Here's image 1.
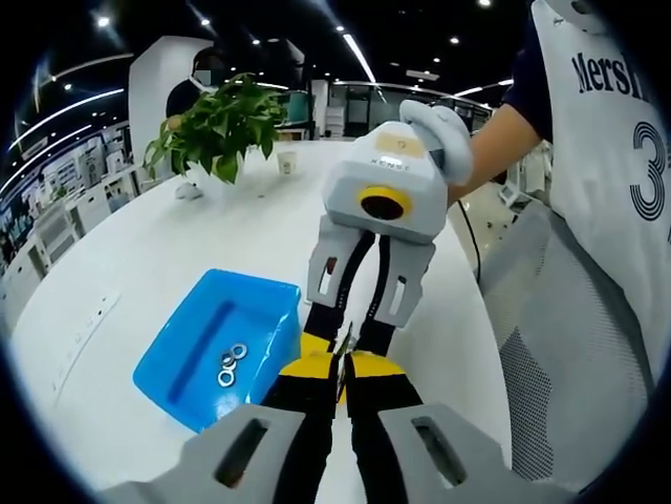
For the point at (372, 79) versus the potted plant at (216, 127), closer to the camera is the potted plant at (216, 127).
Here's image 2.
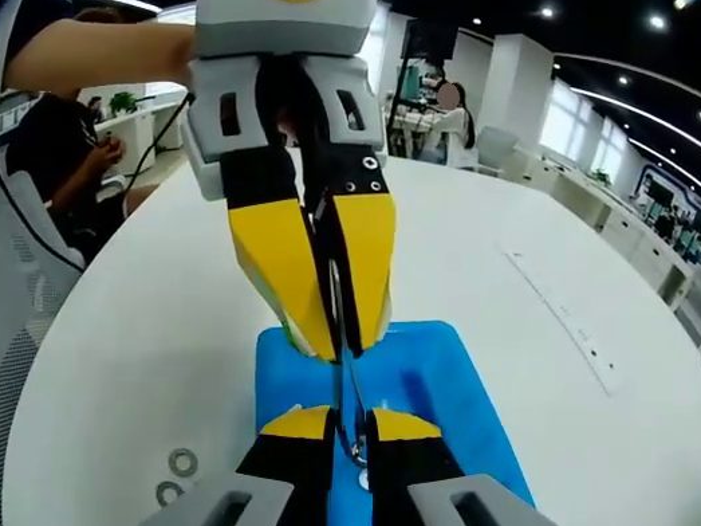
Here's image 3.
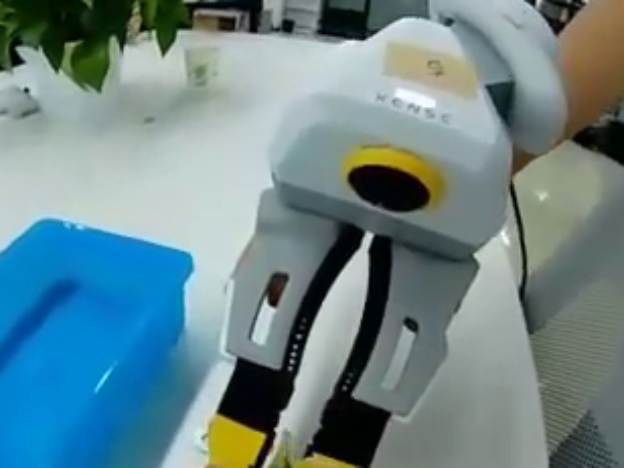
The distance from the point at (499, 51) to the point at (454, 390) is 0.214 metres.
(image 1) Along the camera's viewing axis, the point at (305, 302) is 0.274 metres out.
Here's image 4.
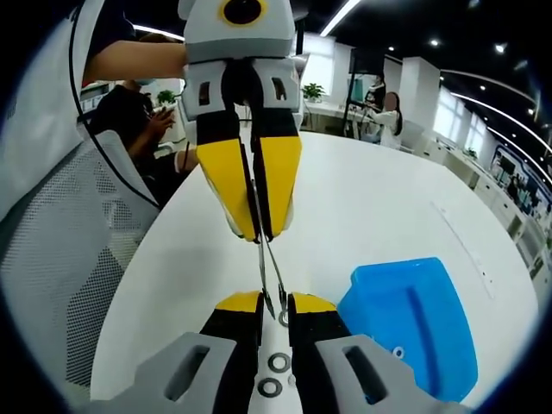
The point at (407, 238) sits 0.239 metres from the camera.
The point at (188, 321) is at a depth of 0.131 metres.
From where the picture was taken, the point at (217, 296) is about 0.157 metres away.
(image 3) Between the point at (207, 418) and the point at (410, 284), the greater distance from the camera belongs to the point at (207, 418).
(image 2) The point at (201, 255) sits 0.283 metres from the camera.
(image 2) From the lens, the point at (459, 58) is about 3.391 metres away.
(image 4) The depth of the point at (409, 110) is 2.721 metres.
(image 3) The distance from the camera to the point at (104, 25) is 0.470 metres.
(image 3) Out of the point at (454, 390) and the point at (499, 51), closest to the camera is the point at (499, 51).
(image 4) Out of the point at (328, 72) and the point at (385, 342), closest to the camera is the point at (385, 342).
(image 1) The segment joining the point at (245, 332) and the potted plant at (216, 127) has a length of 0.412 metres.
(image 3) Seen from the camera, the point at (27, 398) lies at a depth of 0.190 metres.
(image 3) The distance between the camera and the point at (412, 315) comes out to 0.146 metres.
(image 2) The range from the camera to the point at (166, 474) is 0.106 metres.
